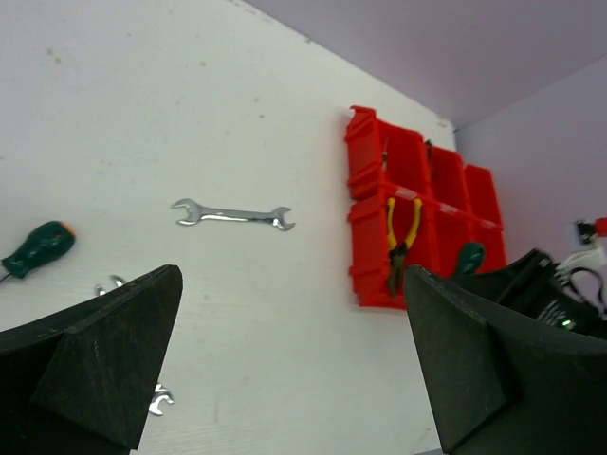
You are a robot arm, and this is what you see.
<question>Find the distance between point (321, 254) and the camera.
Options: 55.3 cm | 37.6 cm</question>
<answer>55.3 cm</answer>
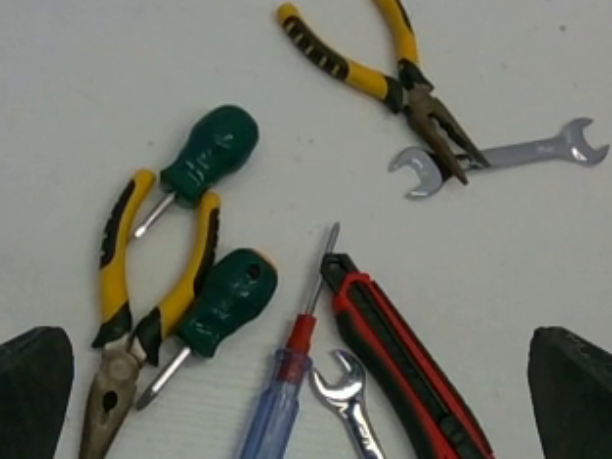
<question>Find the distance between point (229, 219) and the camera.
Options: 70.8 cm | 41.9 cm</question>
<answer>41.9 cm</answer>
